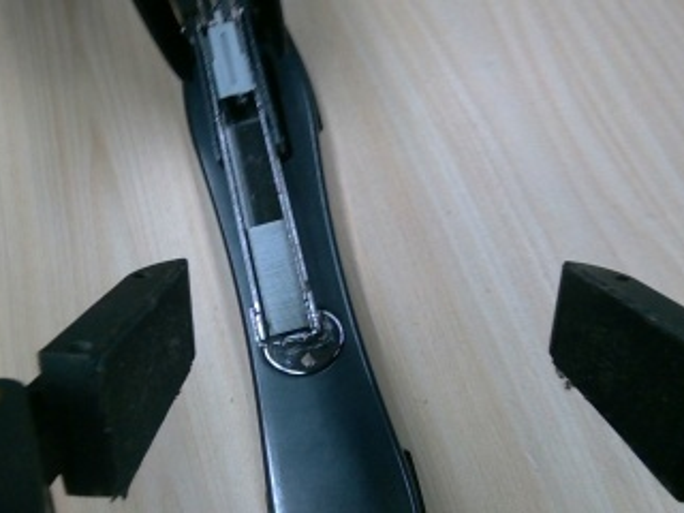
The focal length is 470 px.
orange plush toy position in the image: Not in this picture
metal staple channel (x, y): [272, 266]
